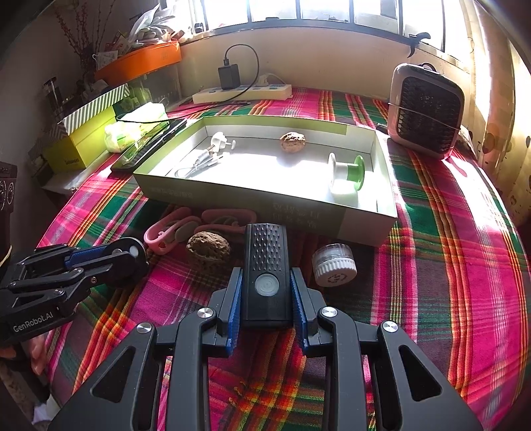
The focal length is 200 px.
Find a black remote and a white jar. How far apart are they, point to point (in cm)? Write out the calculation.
Black remote: pixel (265, 265), depth ≈ 11.3 cm
White jar: pixel (333, 263), depth ≈ 11.4 cm
Gap in the image plane ≈ 4.0 cm
Depth gap = 11.4 - 11.3 = 0.1 cm
Straight-line distance = sqrt(gap in the image plane^2 + depth gap^2) = sqrt(4.0^2 + 0.1^2) = 4.0 cm
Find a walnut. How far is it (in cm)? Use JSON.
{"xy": [291, 141], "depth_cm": 21.5}
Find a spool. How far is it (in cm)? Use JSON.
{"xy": [344, 173], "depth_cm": 17.1}
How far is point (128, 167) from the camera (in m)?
0.25
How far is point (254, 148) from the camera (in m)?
0.25
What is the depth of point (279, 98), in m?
0.40
